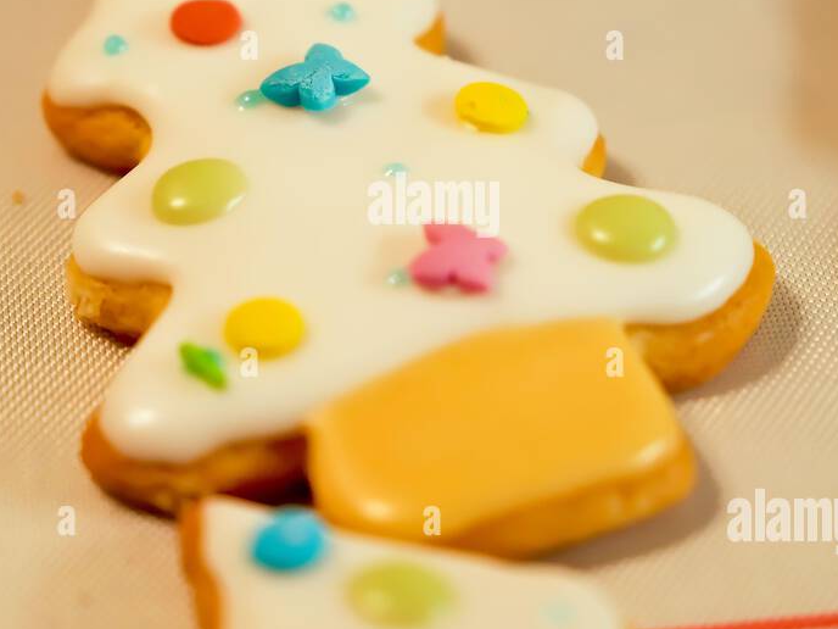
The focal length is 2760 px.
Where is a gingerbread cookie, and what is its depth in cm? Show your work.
Position in the image: (368, 252)
Edges: (76, 37), (685, 493)
Span in pixels = sqrt((685 - 76)**2 + (493 - 37)**2) = 761 px
Physical span ~ 7.9 cm
Distance = focal length * physical span / span in pixels = 2760 * 7.9 / 761 = 28.7 cm
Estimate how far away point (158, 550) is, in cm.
27.8
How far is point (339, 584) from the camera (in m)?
0.260
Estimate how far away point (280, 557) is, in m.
0.261
